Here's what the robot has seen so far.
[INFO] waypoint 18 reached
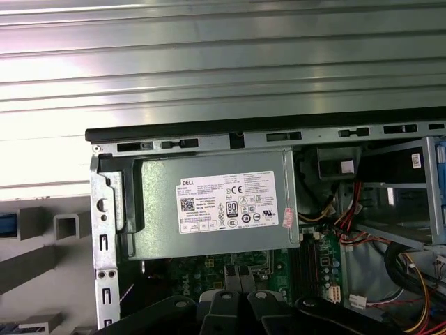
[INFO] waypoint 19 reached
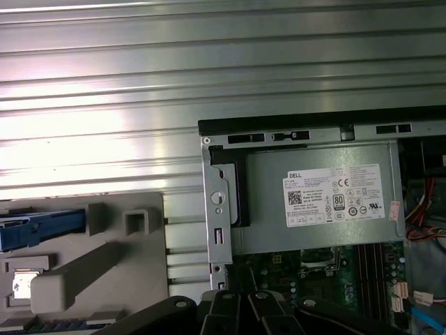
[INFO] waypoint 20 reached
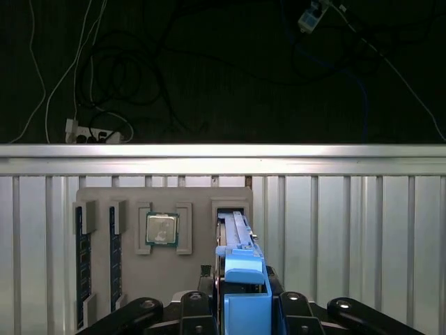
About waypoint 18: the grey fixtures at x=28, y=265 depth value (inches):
12
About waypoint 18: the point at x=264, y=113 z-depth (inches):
15
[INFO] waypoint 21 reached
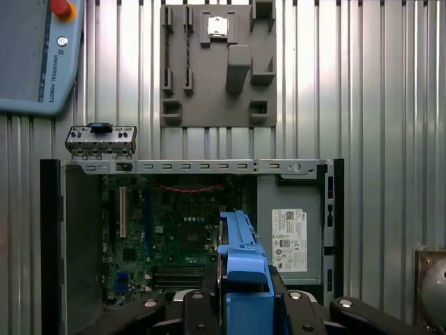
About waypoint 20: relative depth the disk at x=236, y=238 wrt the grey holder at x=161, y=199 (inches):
-5
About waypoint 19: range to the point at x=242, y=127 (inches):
8
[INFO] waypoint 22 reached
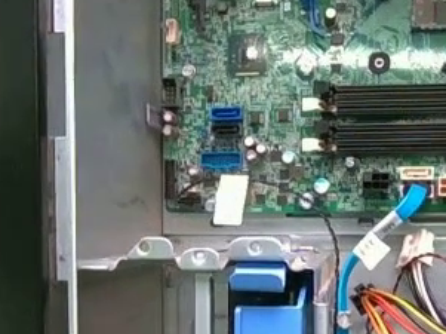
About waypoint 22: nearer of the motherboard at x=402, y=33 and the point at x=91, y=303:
point at x=91, y=303
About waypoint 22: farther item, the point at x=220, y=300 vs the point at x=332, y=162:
point at x=332, y=162
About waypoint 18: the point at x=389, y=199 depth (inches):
14
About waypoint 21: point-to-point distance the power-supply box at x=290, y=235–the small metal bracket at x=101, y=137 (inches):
11
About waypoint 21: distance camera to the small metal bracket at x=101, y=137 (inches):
14
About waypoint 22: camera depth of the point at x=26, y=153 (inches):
7
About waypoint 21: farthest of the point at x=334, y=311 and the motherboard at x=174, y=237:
motherboard at x=174, y=237
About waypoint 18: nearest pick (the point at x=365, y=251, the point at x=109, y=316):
point at x=109, y=316
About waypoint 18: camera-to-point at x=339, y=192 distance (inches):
15
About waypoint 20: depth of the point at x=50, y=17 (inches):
46
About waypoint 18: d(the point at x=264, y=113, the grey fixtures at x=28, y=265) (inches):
13
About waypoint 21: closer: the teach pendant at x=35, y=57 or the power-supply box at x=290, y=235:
power-supply box
